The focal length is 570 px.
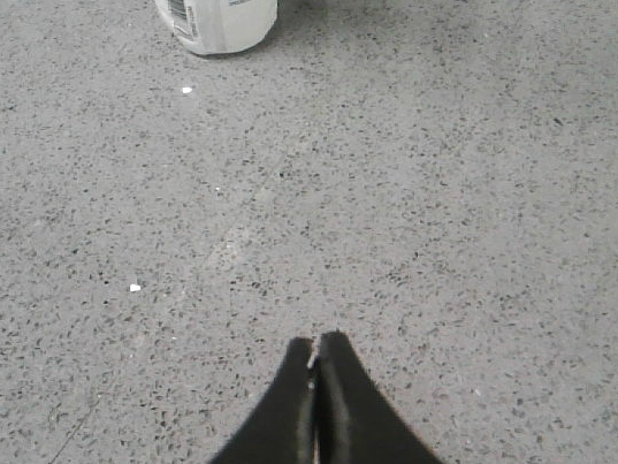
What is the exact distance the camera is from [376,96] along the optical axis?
12.85 inches

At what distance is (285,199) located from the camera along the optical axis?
0.941 ft

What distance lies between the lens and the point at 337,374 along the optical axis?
9.5cm

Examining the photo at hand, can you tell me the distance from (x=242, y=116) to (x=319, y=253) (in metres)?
0.103

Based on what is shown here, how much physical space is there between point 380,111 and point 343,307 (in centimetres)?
12.5

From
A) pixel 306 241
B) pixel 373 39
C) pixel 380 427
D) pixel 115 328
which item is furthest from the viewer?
pixel 373 39

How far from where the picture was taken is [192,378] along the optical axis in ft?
0.779

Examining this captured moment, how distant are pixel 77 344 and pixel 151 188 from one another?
88 millimetres

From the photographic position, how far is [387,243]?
0.269m

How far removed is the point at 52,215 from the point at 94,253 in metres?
0.036

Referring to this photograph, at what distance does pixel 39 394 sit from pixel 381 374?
0.461 ft

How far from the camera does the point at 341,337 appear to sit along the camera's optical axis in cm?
11.3

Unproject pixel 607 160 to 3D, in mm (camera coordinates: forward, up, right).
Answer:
(290, 37, 153)

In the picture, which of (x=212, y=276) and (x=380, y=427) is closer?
(x=380, y=427)

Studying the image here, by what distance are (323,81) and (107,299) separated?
0.174 metres

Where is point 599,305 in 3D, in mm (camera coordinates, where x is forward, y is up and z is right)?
(245, -32, 125)

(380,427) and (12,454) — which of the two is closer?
(380,427)

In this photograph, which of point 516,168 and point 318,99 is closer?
point 516,168

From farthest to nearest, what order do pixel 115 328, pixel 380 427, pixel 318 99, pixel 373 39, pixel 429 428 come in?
pixel 373 39 → pixel 318 99 → pixel 115 328 → pixel 429 428 → pixel 380 427

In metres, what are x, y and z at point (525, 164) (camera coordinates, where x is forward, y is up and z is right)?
(0.292, 0.035, 0.112)

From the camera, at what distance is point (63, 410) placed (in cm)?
23.3

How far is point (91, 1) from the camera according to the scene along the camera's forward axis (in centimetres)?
39.1

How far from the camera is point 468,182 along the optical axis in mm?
287
